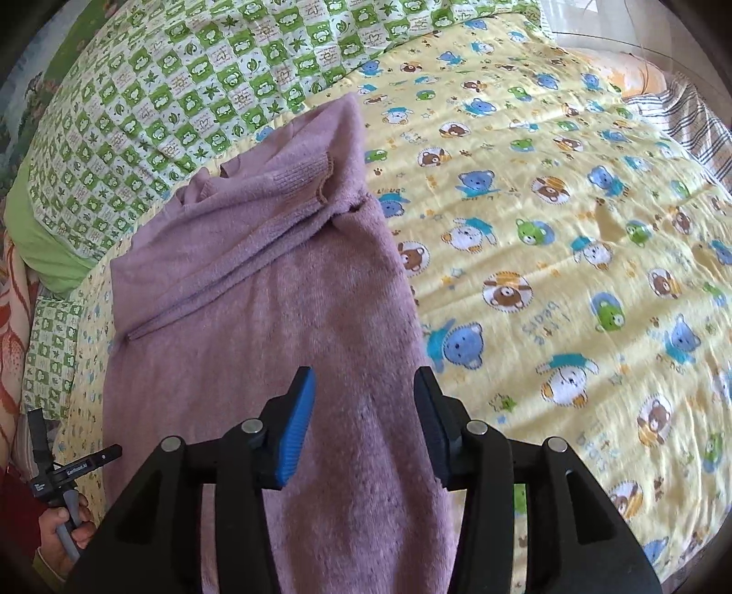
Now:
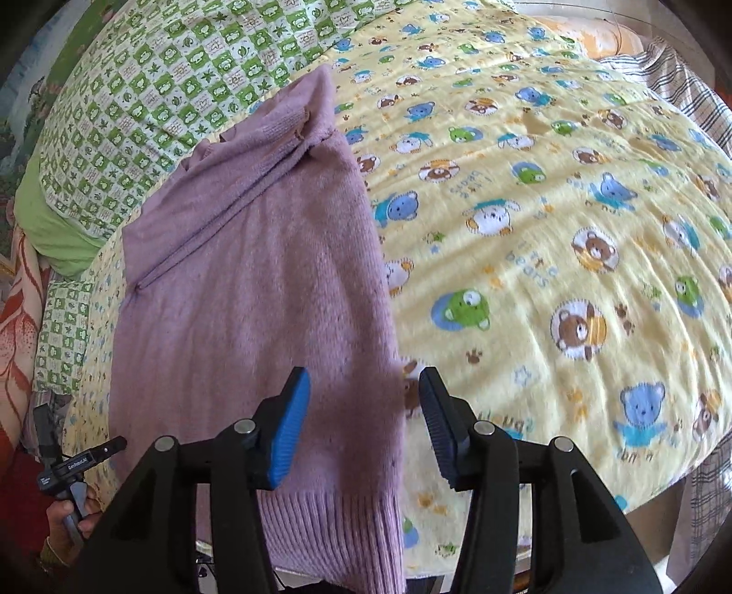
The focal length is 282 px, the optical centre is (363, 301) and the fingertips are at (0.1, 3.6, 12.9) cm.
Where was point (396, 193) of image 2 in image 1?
[455, 321]
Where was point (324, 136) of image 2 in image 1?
[353, 203]
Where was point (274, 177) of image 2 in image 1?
[287, 247]
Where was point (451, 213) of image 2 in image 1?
[523, 367]
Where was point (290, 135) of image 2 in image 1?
[310, 196]
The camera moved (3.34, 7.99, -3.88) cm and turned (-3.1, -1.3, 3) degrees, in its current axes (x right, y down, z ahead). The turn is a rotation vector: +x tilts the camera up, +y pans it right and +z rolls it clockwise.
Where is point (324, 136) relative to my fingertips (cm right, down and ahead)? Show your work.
Same point in image 1: (353, 203)
Lens distortion: too large to triangulate
Estimated depth ~ 25.7 cm
Right of the camera ~ -4.1 cm
Down from the camera ~ -17.3 cm
Offset = (right, down, depth) - fingertips = (-4.1, -17.3, 25.7) - (0.1, 3.6, 12.9) = (-4.2, -20.9, 12.8) cm
Would closing now pinch that exact spot? no
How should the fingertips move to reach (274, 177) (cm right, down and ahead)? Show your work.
Same point in image 1: (287, 247)
Lens distortion: too large to triangulate
Estimated depth ~ 28.3 cm
Right of the camera ~ -9.9 cm
Down from the camera ~ -13.9 cm
Offset = (right, down, depth) - fingertips = (-9.9, -13.9, 28.3) - (0.1, 3.6, 12.9) = (-10.0, -17.5, 15.4) cm
Would closing now pinch that exact spot? no
